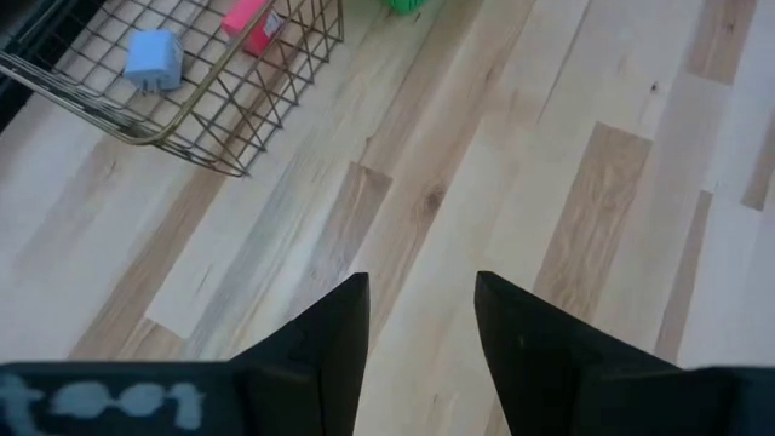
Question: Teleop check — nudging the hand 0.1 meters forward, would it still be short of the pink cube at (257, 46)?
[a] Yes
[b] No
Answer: [a] Yes

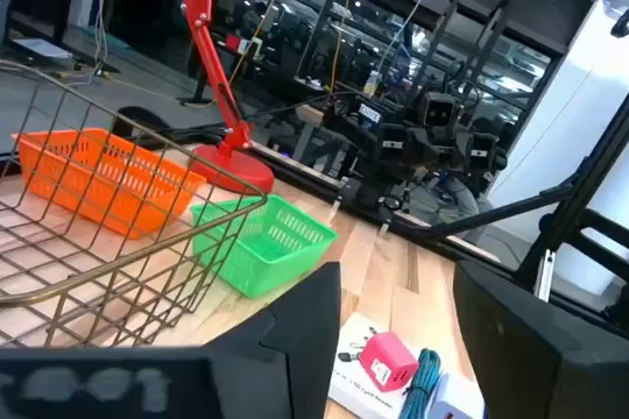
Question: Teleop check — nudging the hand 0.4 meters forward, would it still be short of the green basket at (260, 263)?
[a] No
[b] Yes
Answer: [a] No

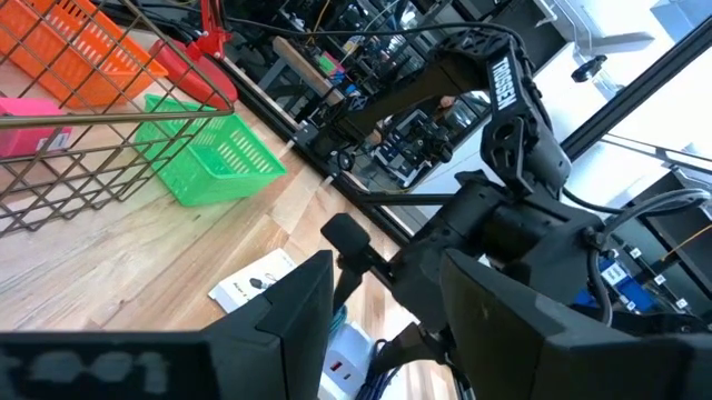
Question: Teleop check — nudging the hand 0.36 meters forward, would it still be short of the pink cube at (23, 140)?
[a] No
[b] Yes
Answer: [a] No

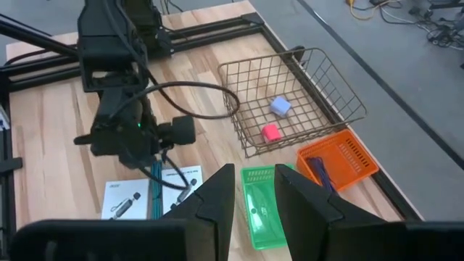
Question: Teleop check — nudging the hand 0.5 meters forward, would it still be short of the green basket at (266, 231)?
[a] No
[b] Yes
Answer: [a] No

